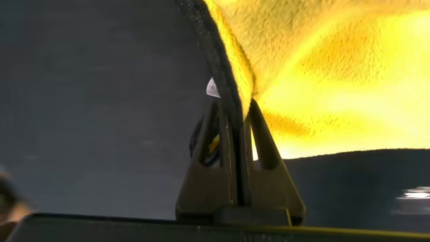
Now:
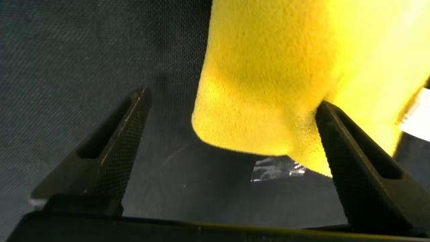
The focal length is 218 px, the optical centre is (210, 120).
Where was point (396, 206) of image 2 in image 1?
on the gripper
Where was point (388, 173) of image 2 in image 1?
on the gripper
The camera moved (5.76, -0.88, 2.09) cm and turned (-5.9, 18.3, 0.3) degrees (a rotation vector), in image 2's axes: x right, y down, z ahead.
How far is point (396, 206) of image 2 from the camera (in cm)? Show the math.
Match in image 1: it moves with the camera, so can't triangulate
Depth by eye ≈ 6.3 cm
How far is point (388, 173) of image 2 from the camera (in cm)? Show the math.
Match in image 1: it moves with the camera, so can't triangulate
Depth by eye ≈ 7.6 cm
